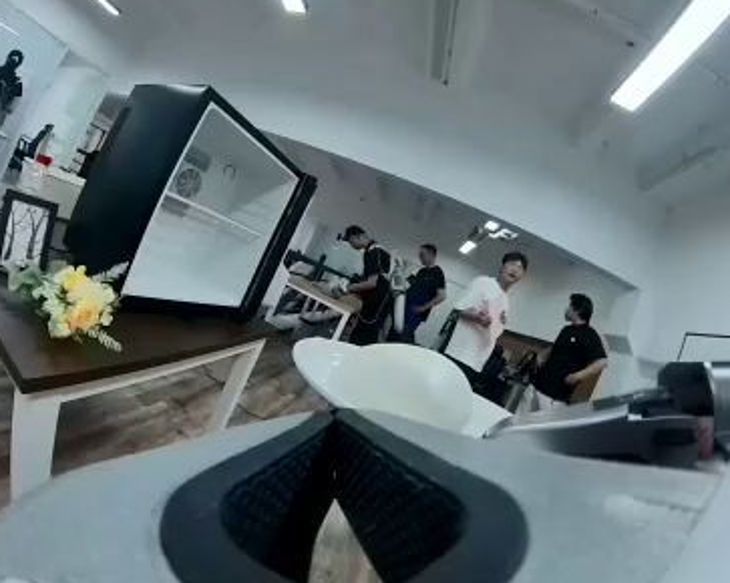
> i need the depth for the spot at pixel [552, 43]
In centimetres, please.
Looks like 198.9 centimetres.
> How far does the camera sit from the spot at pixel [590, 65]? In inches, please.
Close to 78.7 inches.
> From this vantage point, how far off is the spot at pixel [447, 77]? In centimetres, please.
Somewhere near 279.6 centimetres.
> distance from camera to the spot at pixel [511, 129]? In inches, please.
It's about 113.7 inches away.
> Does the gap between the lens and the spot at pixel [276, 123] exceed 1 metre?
Yes
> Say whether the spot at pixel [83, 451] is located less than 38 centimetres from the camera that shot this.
No
